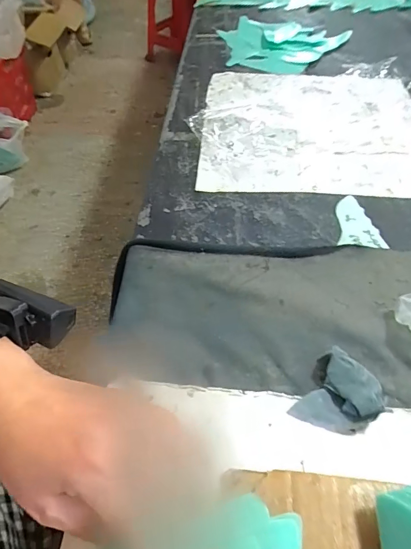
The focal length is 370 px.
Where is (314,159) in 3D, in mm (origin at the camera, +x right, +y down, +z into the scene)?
(143, -152, 482)

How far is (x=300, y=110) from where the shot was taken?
57.0 cm

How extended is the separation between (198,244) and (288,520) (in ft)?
0.85

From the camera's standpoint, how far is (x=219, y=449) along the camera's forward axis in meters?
0.28

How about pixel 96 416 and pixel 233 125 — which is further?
pixel 233 125

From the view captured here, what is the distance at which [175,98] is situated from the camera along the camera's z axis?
1.982ft

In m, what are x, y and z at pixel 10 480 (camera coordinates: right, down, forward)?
(-0.107, 0.113, 0.202)

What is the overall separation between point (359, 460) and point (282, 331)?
0.12 m

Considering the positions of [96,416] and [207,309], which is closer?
[96,416]

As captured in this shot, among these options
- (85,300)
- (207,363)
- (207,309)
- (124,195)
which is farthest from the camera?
(124,195)

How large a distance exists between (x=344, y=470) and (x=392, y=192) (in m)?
0.33

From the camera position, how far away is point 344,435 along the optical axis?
28.5 centimetres

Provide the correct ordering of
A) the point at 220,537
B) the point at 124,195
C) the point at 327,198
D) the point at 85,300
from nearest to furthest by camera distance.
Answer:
the point at 220,537, the point at 327,198, the point at 85,300, the point at 124,195

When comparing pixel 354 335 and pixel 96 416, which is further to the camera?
pixel 354 335

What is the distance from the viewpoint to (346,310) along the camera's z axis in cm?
34.9

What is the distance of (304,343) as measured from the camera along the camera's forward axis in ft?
1.08

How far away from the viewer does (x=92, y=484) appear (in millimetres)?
194

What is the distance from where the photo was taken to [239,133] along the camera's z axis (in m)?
0.52

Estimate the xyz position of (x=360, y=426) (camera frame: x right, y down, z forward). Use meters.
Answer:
(0.120, 0.118, 0.283)

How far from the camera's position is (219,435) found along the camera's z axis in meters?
0.28

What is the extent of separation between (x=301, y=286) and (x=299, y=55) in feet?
1.78

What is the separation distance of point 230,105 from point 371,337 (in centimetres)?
41.8

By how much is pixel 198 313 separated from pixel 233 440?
11.8 cm
